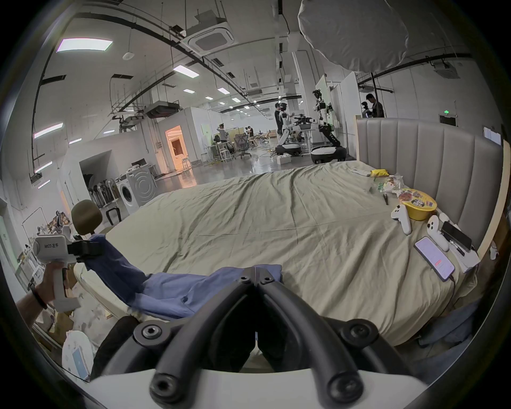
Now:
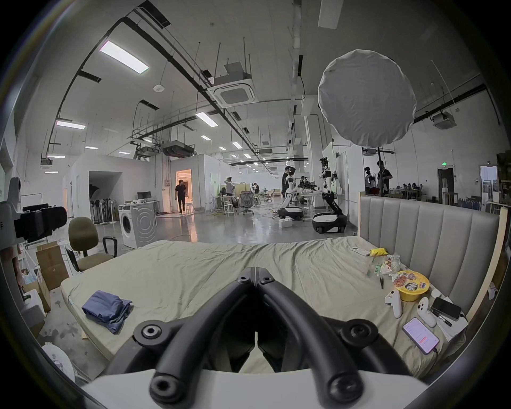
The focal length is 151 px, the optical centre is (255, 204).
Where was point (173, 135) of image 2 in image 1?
[154, 97]
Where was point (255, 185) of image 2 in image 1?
[249, 128]
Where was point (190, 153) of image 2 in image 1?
[176, 109]
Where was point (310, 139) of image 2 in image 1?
[301, 75]
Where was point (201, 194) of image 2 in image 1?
[195, 147]
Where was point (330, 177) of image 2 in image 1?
[325, 109]
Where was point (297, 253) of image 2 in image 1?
[296, 176]
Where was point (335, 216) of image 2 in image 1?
[334, 149]
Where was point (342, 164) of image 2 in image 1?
[337, 98]
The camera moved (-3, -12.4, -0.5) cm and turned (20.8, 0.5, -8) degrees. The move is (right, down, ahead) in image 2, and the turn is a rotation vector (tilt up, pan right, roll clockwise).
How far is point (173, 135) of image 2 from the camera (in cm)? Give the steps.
Match in image 1: (154, 97)
Lens distortion: too large to triangulate
Depth ≈ 668.5 cm
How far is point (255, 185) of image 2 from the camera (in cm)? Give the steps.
Match in image 1: (249, 128)
Lens distortion: too large to triangulate
Depth ≈ 720.9 cm
